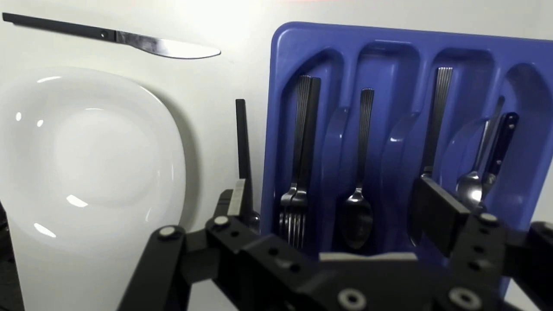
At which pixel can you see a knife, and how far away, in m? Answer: (142, 42), 0.310 m
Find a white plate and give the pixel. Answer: (112, 159)
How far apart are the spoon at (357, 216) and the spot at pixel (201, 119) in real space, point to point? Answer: About 0.209 m.
